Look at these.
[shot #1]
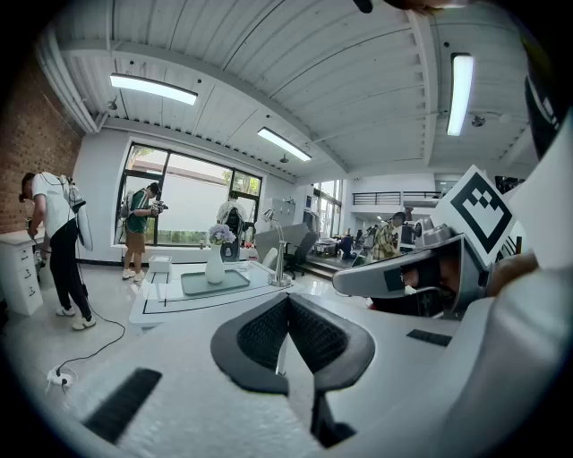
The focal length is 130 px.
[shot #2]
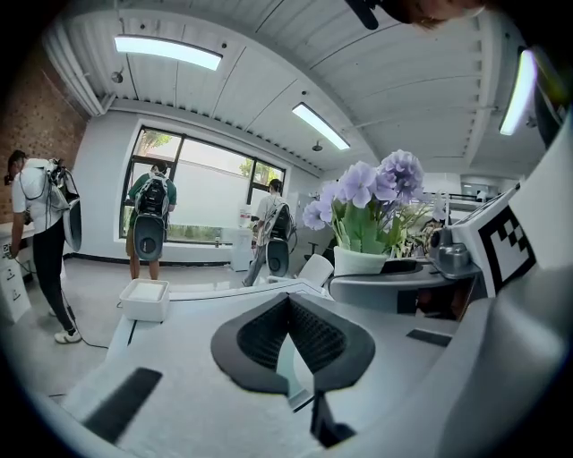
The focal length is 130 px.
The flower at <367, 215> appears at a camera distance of 0.13 metres.
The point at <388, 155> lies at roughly 2.29 metres from the camera.
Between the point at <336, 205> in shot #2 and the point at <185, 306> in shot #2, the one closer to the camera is the point at <336, 205> in shot #2.
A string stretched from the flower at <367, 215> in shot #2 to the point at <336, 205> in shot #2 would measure 0.04 metres.
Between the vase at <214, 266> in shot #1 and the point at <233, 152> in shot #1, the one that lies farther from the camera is the point at <233, 152> in shot #1.
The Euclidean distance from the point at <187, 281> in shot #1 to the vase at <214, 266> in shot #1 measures 0.17 metres.
